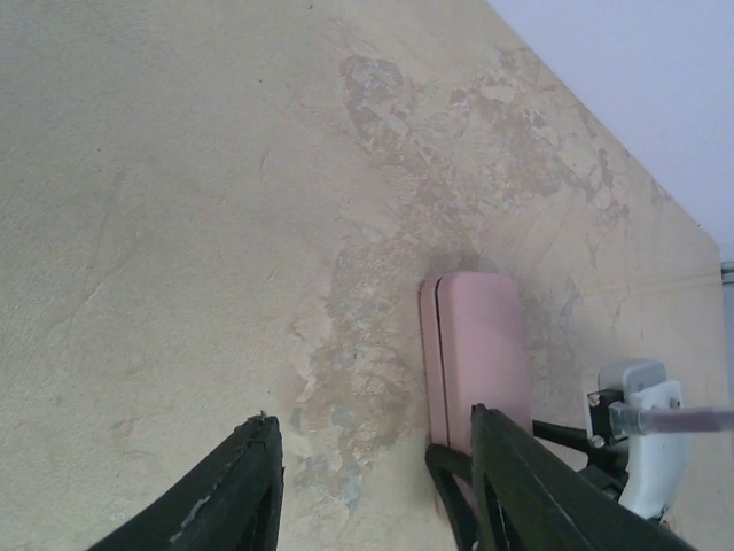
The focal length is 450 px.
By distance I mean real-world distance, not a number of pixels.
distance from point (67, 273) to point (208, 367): 7.4 centimetres.
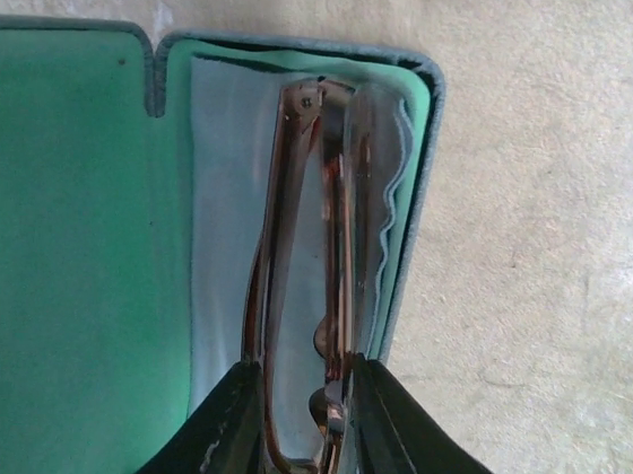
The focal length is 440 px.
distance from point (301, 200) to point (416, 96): 3.9 centimetres.
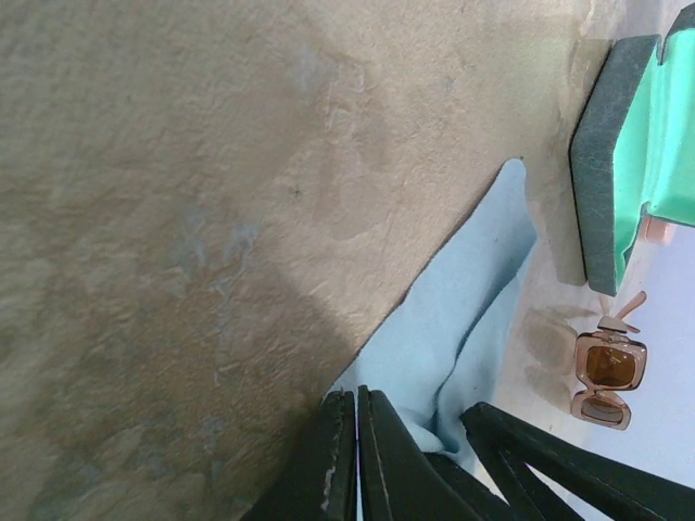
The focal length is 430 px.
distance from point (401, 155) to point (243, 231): 4.1 centimetres.
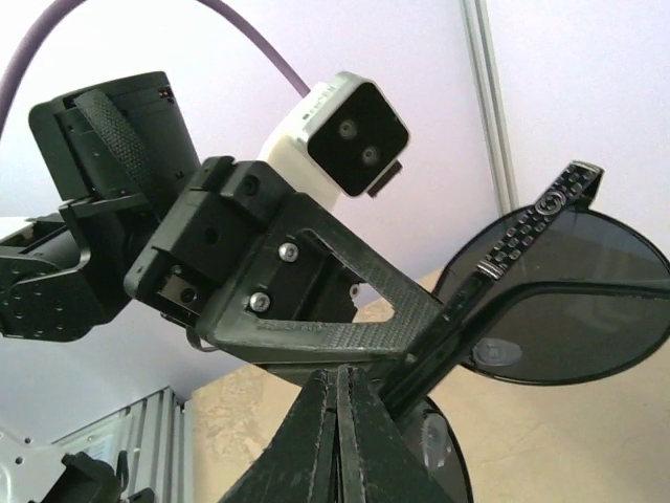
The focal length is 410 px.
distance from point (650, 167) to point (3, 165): 86.3 centimetres.
